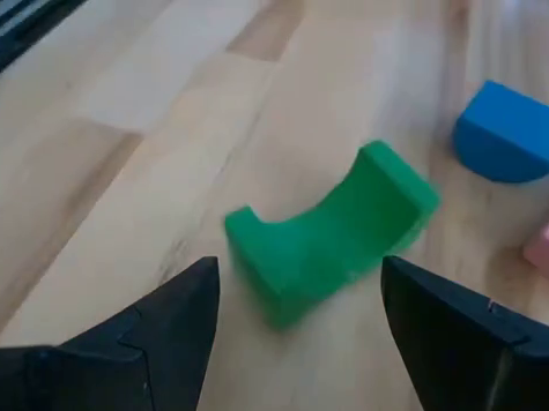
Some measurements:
In the photo, is the blue block at pixel 512,135 further right or further left than the green wooden arch block at pixel 310,253?
Answer:
right
Which way does the blue block at pixel 512,135 have to go in the picture to reach the green wooden arch block at pixel 310,253? Up or down?
Answer:
down
